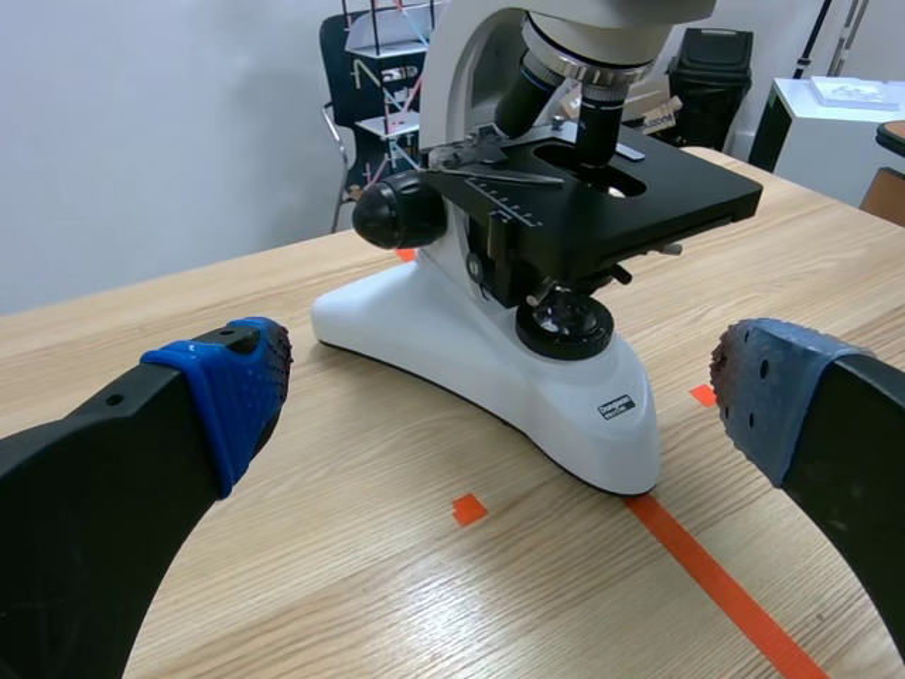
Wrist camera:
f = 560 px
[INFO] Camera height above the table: 0.31 m
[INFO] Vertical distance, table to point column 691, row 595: 0.00 m
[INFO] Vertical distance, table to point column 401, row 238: 0.12 m
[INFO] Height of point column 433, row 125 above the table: 0.19 m
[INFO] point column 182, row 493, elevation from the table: 0.23 m
